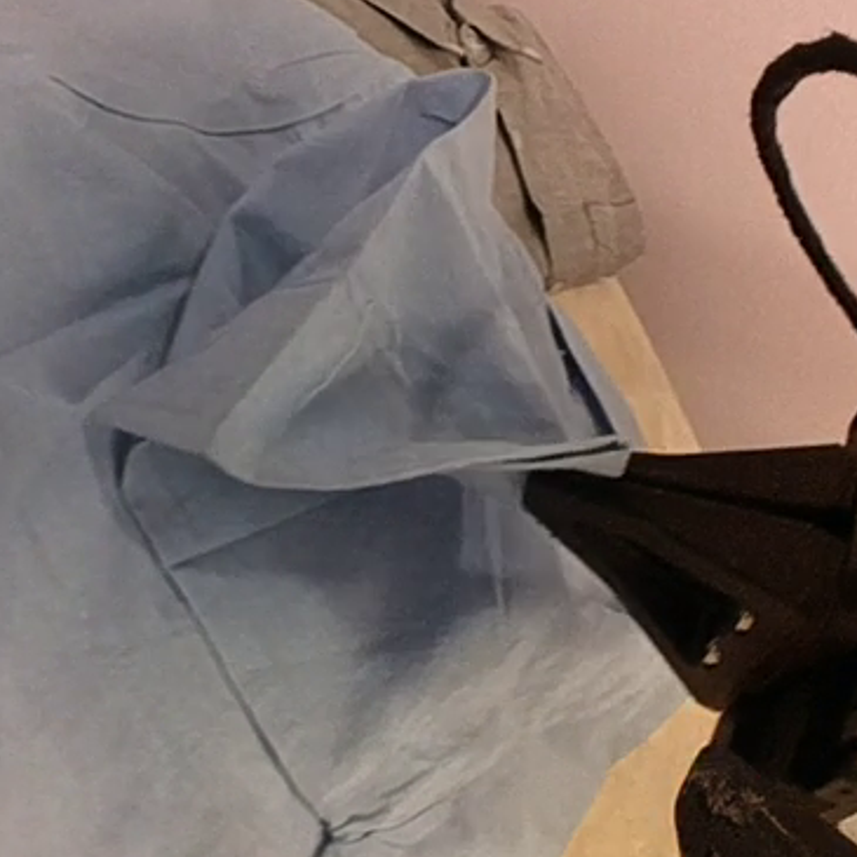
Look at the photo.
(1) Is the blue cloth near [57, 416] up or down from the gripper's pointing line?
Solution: It's down in the gripper's frame.
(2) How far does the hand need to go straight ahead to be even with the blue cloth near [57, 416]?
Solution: Approximately 0.150 m.
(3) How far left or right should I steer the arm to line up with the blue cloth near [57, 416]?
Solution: That's 0.076 m left.
